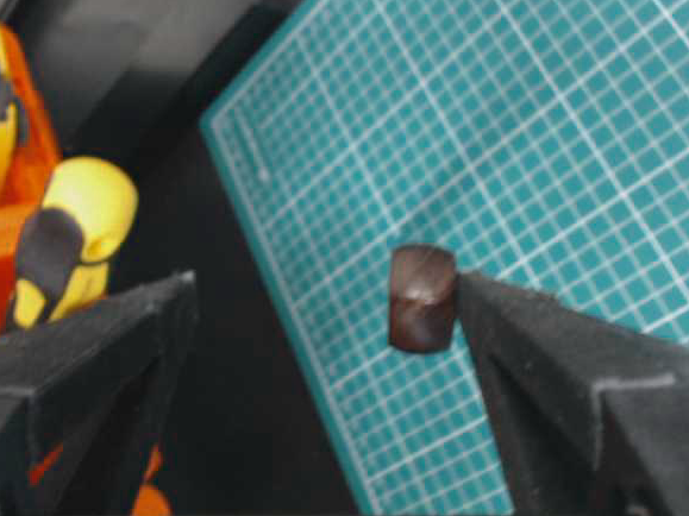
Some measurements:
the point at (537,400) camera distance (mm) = 105
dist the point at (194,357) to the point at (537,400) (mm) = 381
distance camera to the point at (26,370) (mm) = 89
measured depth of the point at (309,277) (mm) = 403
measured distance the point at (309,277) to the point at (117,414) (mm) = 276
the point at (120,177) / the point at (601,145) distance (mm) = 189
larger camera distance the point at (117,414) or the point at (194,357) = point at (194,357)
